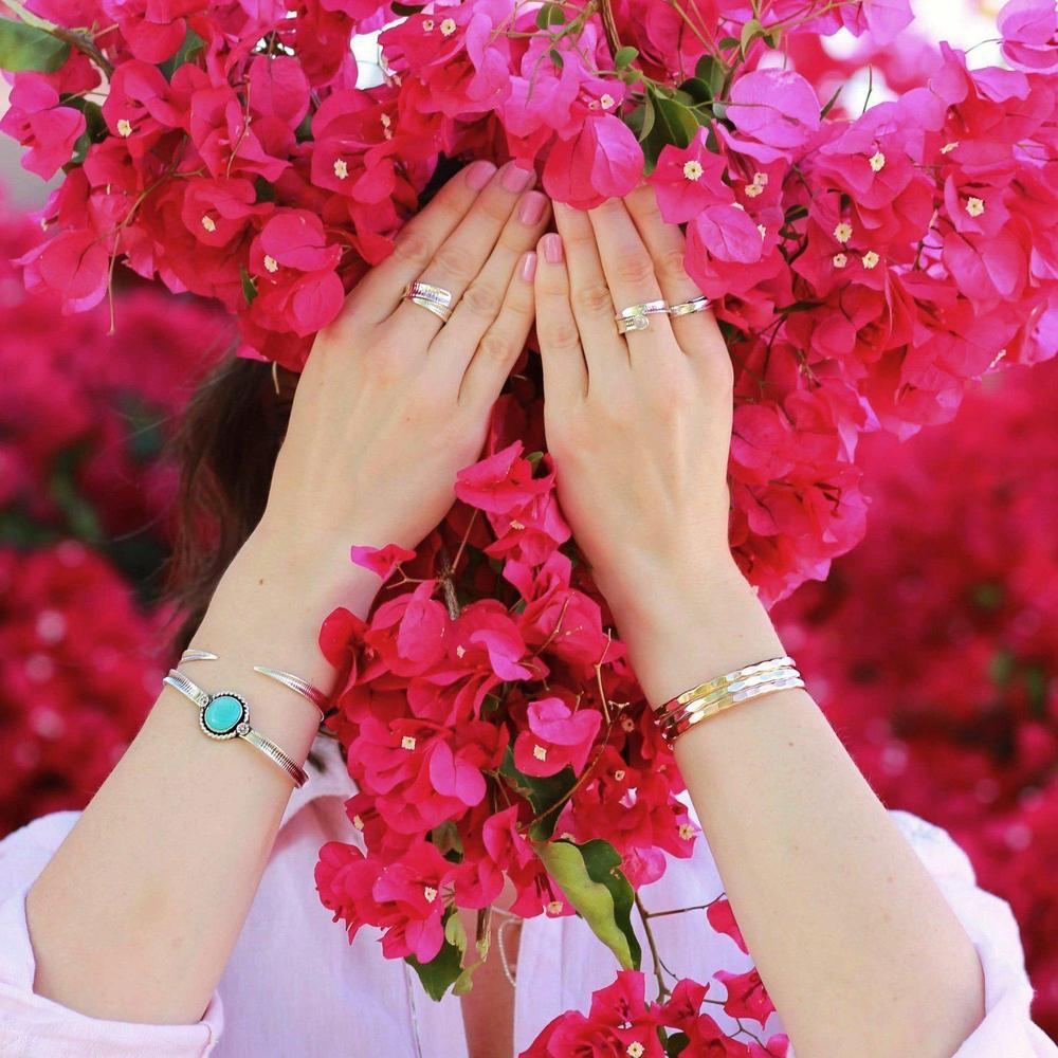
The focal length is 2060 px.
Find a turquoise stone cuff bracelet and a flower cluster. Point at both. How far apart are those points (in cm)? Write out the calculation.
Turquoise stone cuff bracelet: at (232, 722), depth ≈ 85.8 cm
Flower cluster: at (490, 722), depth ≈ 81.8 cm
Difference across the image ≈ 10.8 cm
Depth difference = 85.8 − 81.8 = 4.0 cm
Total distance = √(difference across the image² + depth difference²) = √(10.8² + 4.0²) = 11.5 cm
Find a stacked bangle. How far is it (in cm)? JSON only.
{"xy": [725, 694], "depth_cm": 84.2}
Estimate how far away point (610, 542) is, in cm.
86.3
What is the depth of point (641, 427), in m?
0.867
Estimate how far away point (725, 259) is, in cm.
80.9
